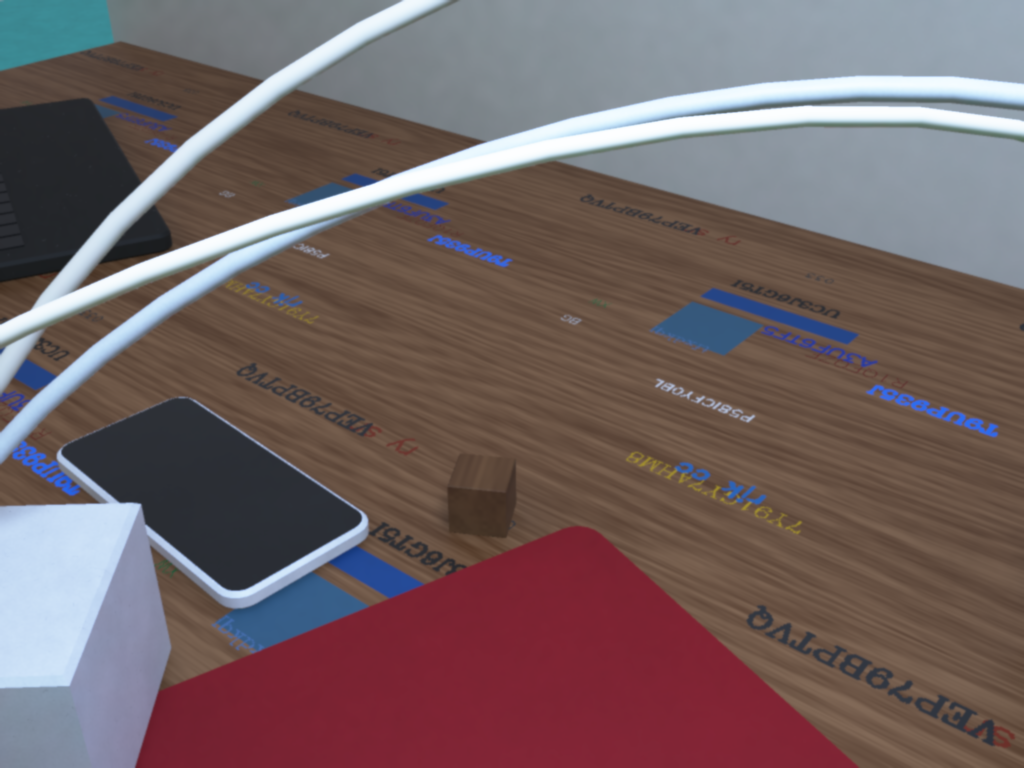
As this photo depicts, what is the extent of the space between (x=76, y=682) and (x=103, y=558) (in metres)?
0.047

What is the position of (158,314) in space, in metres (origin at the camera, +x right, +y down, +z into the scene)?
(-0.100, -0.020, 0.332)

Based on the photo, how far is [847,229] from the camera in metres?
0.713

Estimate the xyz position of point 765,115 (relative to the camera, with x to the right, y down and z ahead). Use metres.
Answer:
(0.053, -0.056, 0.246)

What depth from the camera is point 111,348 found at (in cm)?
33.5

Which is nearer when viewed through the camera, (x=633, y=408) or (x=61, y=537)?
(x=61, y=537)

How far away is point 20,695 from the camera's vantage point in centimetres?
31.4

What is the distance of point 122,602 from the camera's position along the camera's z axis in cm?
36.0

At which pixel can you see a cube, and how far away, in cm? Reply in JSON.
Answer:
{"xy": [482, 495], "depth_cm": 46.1}

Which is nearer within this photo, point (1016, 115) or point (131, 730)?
point (131, 730)

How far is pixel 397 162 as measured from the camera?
32.97 inches

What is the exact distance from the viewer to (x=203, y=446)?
51.4 cm

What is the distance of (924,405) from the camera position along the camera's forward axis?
21.82 inches

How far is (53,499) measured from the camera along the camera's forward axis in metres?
0.495

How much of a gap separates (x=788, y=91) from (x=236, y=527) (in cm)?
27.9

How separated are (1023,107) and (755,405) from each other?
279 mm

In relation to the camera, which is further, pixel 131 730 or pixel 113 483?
pixel 113 483

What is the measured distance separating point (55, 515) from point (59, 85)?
0.736 meters
